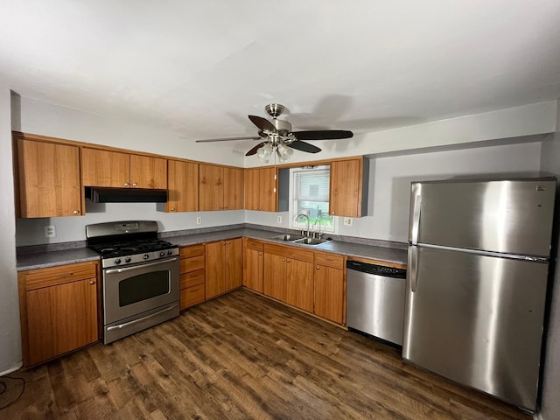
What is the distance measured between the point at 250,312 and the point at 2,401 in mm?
2197

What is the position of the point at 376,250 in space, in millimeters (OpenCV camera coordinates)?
(1196, 503, 2844)

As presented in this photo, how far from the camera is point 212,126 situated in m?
2.80

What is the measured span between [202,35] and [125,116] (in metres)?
1.93

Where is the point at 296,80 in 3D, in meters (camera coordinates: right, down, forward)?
(0.12, -0.93, 1.64)

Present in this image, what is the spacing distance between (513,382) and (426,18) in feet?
8.37

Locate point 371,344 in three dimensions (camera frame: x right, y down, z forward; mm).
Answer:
(1004, 1475, 2525)

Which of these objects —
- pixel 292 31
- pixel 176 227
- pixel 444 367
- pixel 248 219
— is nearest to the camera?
pixel 292 31

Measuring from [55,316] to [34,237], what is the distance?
35.0 inches

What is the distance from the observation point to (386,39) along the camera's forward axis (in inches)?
47.8

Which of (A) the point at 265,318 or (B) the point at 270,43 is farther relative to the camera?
(A) the point at 265,318

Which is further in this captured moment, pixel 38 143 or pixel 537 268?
pixel 38 143

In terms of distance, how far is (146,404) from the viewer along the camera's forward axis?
1.74m

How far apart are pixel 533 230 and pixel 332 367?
194 cm

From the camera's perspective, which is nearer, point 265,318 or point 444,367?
point 444,367

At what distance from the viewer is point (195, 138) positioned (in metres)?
3.42

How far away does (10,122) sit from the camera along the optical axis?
2.00m

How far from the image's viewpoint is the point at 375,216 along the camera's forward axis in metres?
3.11

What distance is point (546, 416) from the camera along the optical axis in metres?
1.60

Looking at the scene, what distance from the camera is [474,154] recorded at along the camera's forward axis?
2.46 meters

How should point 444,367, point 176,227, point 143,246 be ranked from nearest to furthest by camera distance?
point 444,367, point 143,246, point 176,227

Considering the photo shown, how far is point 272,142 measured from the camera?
1973mm

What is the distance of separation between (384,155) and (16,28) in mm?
3222
